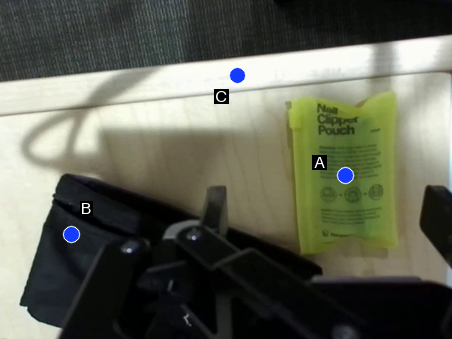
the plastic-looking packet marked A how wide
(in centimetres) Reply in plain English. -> Best guess: 5.8 cm.
